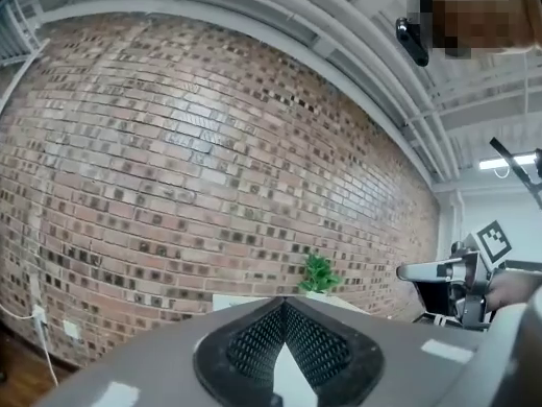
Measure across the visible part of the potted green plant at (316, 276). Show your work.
Physical span ≈ 16.7 cm
Endpoints: (305, 265), (328, 288)
Span in the image = √((328 − 305)² + (288 − 265)²) = 33 px
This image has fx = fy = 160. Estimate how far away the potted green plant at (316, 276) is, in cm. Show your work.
Distance from the camera = focal length × physical span ÷ span in the image = 160 × 16.7 ÷ 33 = 81.0 cm
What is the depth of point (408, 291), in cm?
168.0
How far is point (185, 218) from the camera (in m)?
0.613
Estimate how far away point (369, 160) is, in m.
1.175
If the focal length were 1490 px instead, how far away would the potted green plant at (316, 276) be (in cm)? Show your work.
Distance from the camera = focal length × physical span ÷ span in the image = 1490 × 16.7 ÷ 33 = 754.0 cm
